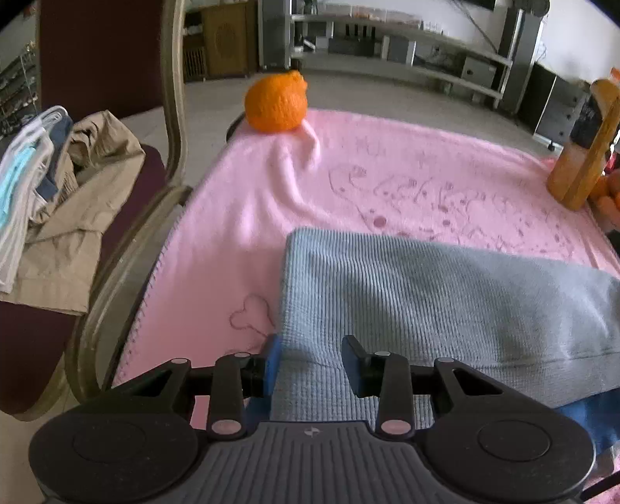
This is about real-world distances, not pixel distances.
The spot at (371, 231) and the spot at (441, 217) sit about 9.5 cm from each other.
In the depth comparison of the spot at (470, 104) and the spot at (441, 217), the closer one is the spot at (441, 217).
The spot at (163, 260) appears at a camera distance of 25.2 cm.
The camera depth at the spot at (212, 335) is 20.8 cm.
